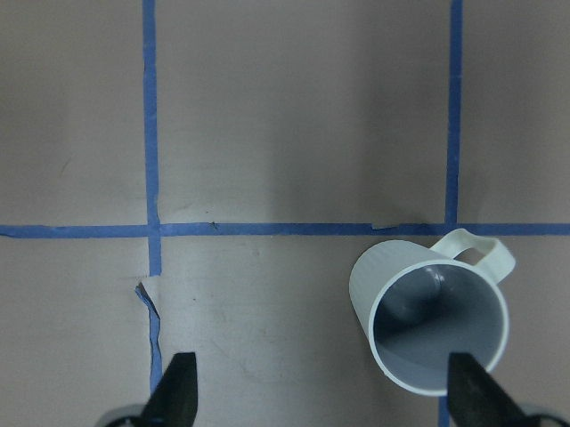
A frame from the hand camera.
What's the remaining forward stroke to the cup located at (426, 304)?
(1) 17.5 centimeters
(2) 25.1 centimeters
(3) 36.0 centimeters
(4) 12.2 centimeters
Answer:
1
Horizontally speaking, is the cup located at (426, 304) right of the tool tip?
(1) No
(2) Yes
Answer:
2
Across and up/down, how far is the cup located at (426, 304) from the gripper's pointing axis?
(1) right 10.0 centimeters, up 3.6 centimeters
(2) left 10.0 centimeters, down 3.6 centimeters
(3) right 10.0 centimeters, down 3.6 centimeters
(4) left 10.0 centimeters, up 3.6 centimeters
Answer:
3
